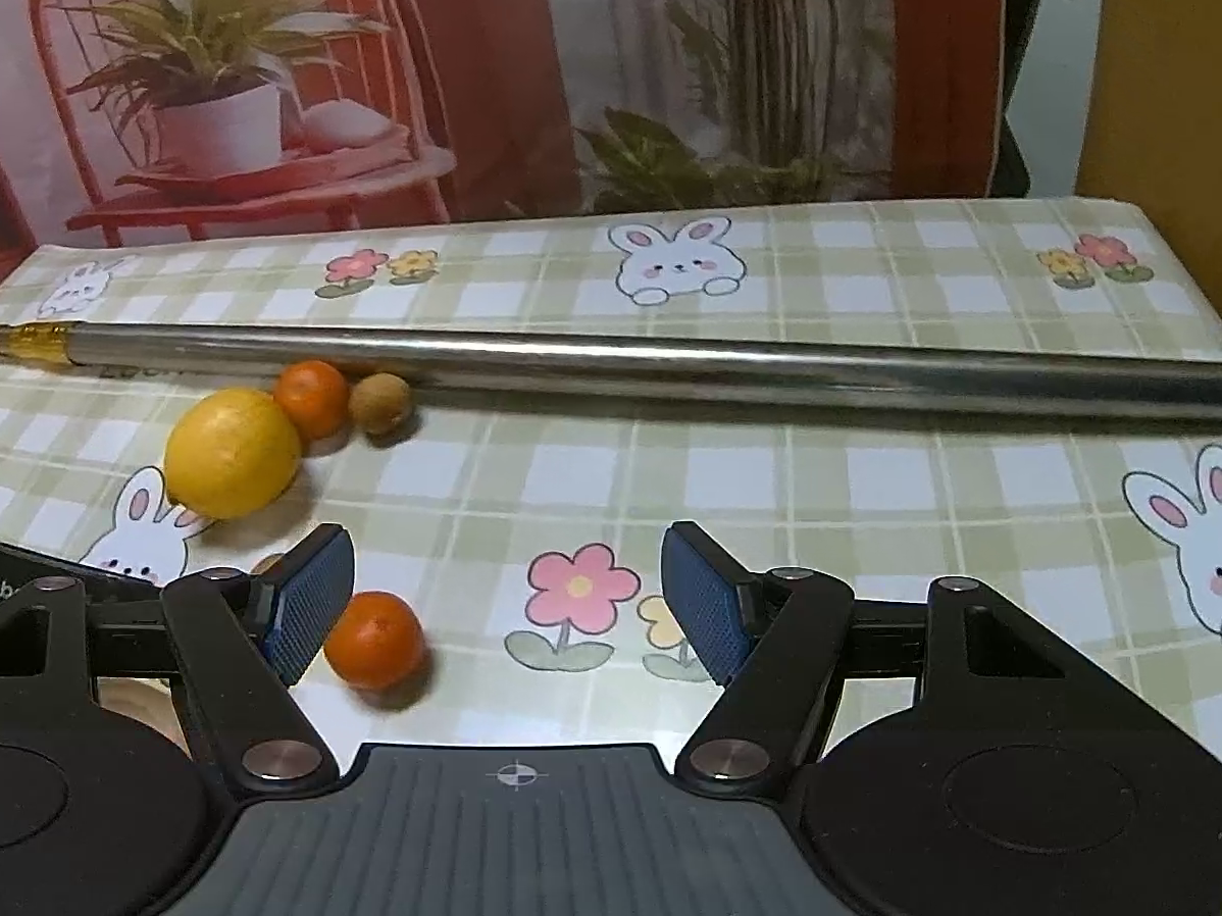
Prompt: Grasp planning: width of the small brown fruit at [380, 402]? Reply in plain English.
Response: The real width of the small brown fruit at [380, 402] is roughly 3 cm.

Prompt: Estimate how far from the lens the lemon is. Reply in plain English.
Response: The photo places the lemon at a depth of 31 cm.

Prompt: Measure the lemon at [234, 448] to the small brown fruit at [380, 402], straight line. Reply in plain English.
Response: The direct distance between the lemon at [234, 448] and the small brown fruit at [380, 402] works out to 7 cm.

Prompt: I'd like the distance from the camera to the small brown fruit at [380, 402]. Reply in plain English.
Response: The small brown fruit at [380, 402] sits 35 cm from the camera.

